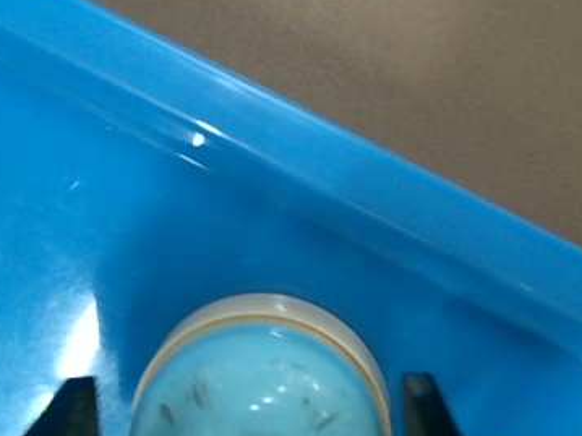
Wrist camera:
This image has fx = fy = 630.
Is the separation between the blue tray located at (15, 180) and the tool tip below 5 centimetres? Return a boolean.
False
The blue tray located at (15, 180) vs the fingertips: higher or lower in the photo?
Higher
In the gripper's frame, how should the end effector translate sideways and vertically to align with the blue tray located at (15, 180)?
6.1 centimetres to the left, 5.6 centimetres up
